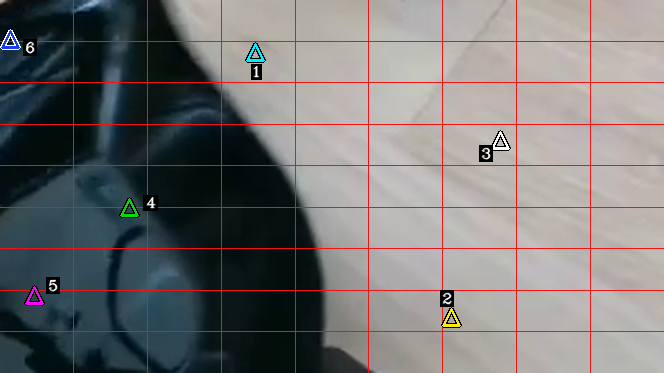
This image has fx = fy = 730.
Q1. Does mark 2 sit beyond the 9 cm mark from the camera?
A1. yes

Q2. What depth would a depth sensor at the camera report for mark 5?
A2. 11.4 cm

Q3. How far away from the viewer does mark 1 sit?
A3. 13.6 cm

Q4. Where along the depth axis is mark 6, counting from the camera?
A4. 12.2 cm

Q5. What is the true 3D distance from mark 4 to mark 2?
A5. 5.5 cm

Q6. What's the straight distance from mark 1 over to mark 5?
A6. 5.9 cm

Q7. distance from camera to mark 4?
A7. 11.9 cm

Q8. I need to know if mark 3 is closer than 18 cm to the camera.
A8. yes

